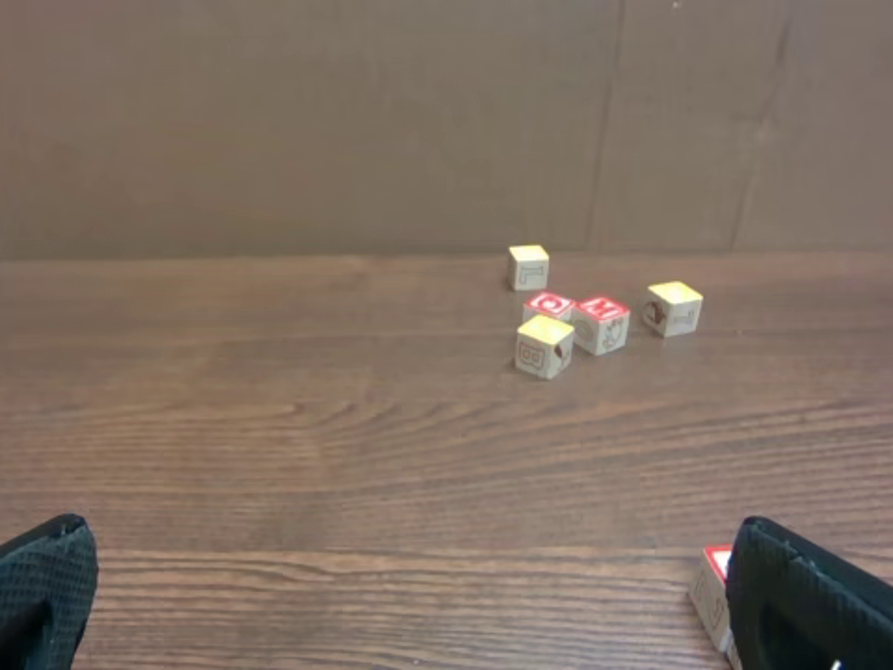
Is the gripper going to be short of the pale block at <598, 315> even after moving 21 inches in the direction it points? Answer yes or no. No.
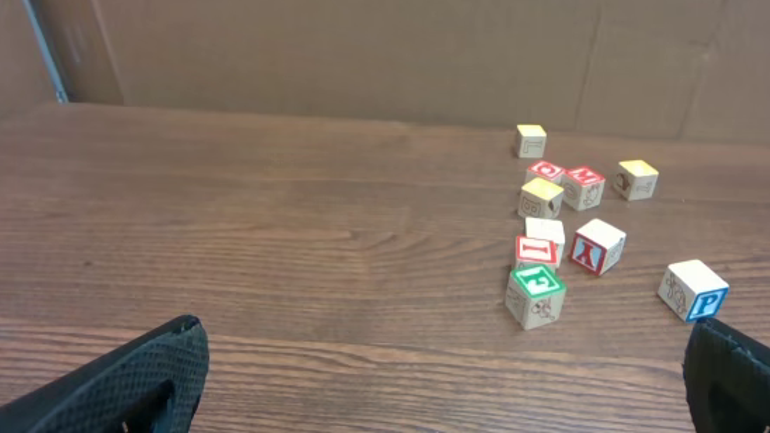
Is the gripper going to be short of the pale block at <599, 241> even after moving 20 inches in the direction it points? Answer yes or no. No.
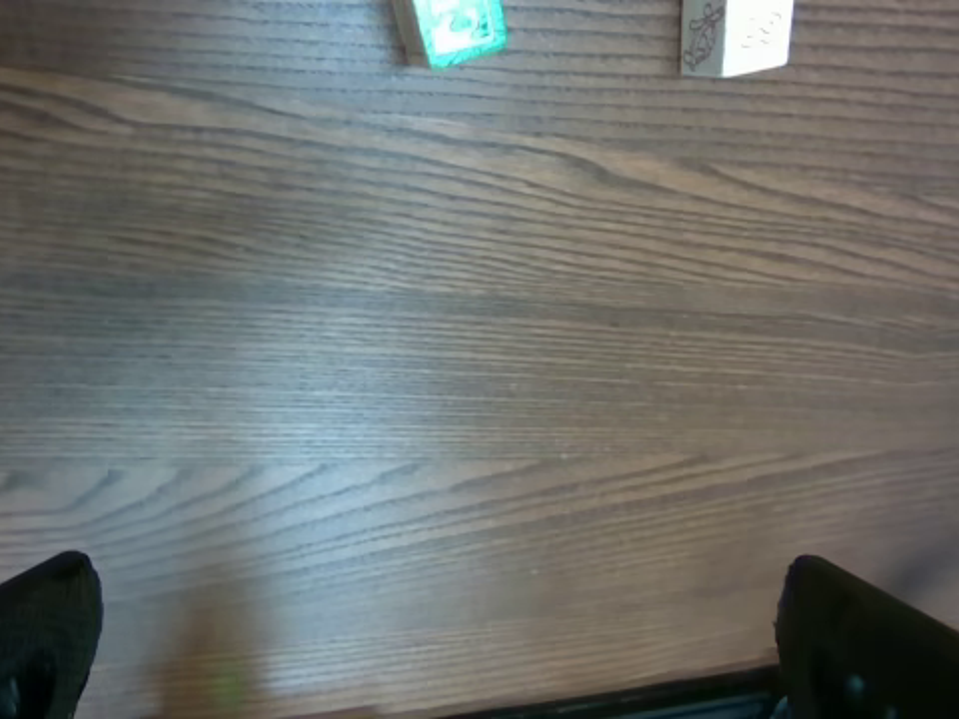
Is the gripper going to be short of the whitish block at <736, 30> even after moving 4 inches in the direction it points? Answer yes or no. Yes.
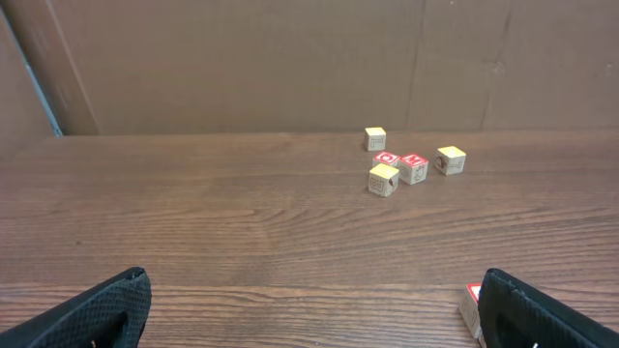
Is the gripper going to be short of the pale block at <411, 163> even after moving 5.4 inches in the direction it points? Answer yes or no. Yes.
